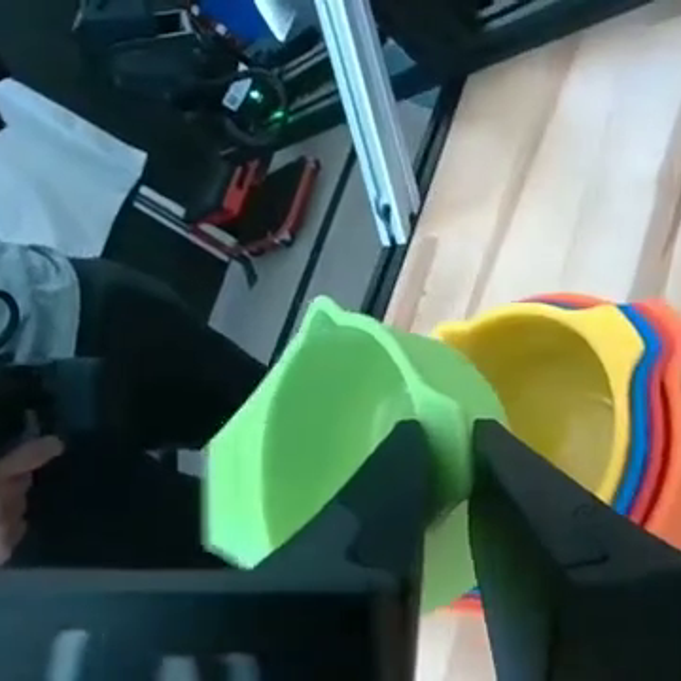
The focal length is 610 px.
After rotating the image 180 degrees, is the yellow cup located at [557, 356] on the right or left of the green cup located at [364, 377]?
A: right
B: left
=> B
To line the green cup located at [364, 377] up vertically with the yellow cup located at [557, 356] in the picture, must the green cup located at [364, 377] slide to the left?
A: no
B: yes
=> A
